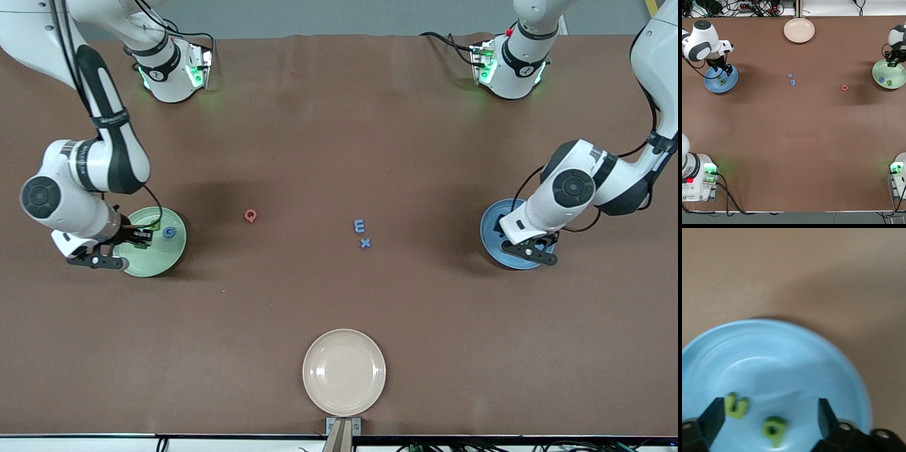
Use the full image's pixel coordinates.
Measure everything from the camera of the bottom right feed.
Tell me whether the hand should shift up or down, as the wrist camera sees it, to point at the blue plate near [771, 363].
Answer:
up
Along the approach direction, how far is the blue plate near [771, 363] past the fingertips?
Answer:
2.1 cm
